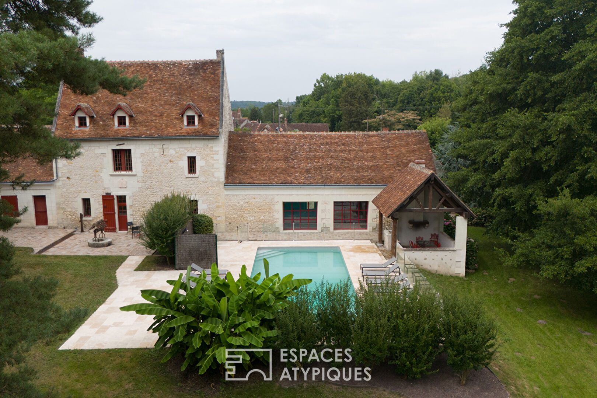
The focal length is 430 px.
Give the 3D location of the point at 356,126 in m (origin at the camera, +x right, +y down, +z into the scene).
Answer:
(10.31, -12.72, 75.44)

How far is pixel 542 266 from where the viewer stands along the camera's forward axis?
14984mm

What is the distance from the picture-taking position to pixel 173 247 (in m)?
17.9

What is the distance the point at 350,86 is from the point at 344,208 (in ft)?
195

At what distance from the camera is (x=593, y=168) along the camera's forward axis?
14547mm

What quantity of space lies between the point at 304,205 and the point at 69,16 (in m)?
15.0

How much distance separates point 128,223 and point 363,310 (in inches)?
637

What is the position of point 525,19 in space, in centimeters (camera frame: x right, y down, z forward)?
(922, -728, 1734)

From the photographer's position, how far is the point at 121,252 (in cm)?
1972

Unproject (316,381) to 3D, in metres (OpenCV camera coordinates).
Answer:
(0.41, 4.26, 9.95)

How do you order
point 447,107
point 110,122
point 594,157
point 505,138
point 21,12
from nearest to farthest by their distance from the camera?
1. point 21,12
2. point 594,157
3. point 505,138
4. point 110,122
5. point 447,107

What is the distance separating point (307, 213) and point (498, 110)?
10581 mm

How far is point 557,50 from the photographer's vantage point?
1672 cm

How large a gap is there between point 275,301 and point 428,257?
33.3 feet

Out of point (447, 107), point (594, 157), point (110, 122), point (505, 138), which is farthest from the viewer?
point (447, 107)

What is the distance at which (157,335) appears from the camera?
12.1m

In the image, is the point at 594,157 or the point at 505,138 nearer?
the point at 594,157

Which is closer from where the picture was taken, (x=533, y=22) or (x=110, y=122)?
(x=533, y=22)

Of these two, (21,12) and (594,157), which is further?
(594,157)

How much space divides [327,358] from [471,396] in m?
3.27

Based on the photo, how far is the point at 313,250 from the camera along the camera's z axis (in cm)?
2084

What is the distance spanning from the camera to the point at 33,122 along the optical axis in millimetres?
8312

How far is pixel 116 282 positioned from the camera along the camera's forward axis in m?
16.1
